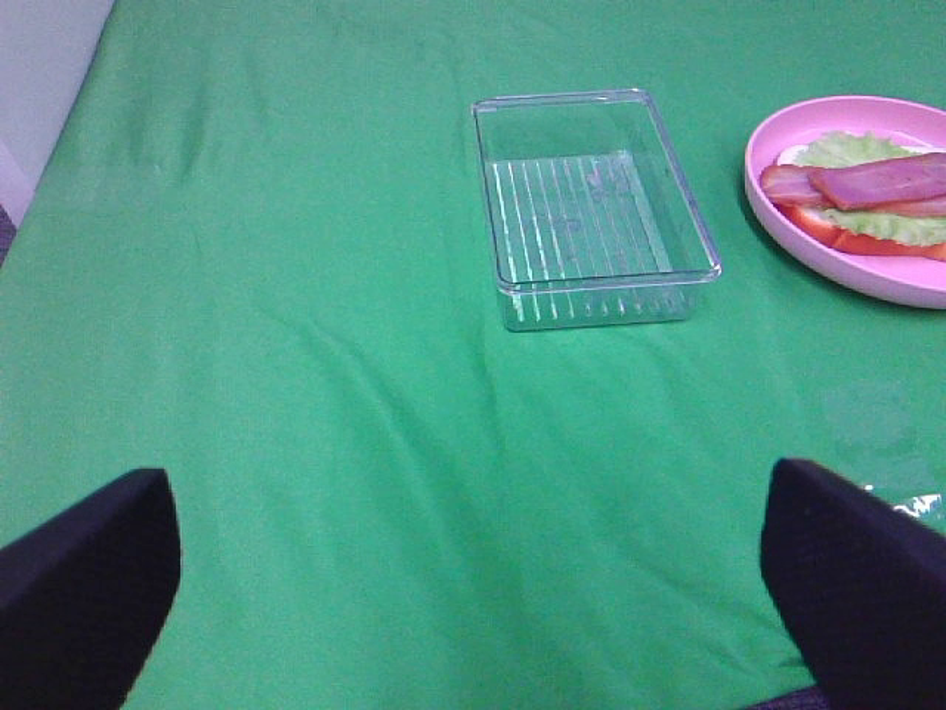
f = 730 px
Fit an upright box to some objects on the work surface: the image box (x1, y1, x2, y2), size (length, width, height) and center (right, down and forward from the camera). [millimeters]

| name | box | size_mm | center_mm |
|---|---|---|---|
| clear plastic tray | [473, 89, 721, 330] | [187, 130, 45] | [75, -104, 502] |

